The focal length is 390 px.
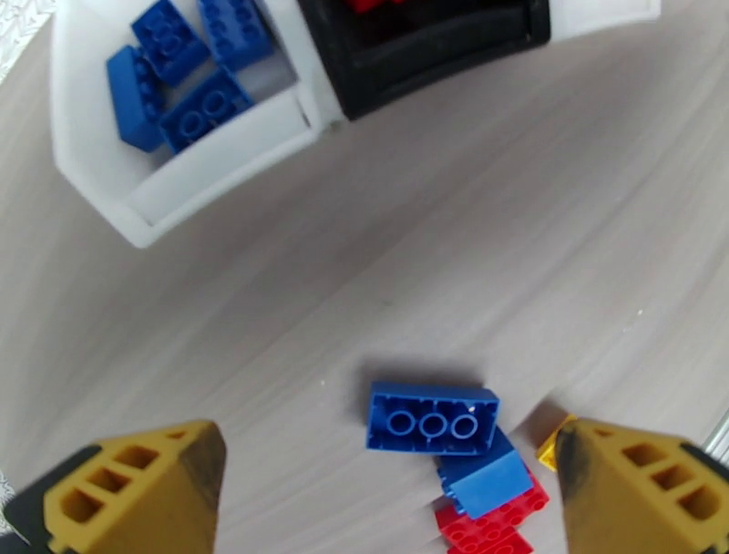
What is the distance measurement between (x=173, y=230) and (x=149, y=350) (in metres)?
0.07

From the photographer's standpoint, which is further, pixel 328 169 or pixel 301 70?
pixel 328 169

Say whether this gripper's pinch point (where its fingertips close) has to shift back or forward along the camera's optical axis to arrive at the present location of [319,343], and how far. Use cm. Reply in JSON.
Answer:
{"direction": "forward", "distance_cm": 10.0}

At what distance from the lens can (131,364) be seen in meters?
0.19

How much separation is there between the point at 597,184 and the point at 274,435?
0.766 feet

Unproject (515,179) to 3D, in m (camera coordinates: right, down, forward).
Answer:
(0.070, -0.046, 0.190)

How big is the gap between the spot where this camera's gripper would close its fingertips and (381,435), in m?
0.09

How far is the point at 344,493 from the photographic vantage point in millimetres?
192

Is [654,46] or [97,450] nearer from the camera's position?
[97,450]

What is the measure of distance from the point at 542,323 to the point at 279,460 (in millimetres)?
168

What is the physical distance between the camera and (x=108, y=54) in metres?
0.16

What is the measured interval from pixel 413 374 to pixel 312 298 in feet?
0.21

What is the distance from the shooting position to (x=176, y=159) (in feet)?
0.46

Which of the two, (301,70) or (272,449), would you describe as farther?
(272,449)

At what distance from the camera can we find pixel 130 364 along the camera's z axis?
18.7 centimetres

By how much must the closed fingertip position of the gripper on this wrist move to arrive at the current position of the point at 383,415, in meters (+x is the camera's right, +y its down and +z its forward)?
(-0.002, 0.024, 0.084)

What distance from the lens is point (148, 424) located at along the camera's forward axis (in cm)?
18.8

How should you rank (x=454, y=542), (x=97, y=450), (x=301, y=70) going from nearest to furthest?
(x=97, y=450) < (x=301, y=70) < (x=454, y=542)

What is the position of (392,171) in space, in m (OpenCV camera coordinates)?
(0.005, -0.047, 0.189)

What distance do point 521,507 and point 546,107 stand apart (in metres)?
0.23

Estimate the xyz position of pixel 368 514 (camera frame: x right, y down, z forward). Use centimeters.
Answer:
(-0.9, 15.2, 19.3)

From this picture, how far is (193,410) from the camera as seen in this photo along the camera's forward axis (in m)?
0.19

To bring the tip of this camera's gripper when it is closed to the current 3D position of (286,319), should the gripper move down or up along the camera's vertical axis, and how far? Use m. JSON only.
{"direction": "up", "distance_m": 0.021}

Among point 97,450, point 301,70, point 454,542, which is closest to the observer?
point 97,450

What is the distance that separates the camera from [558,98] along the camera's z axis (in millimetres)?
189

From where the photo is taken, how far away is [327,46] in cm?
12.9

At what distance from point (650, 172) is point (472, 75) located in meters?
0.13
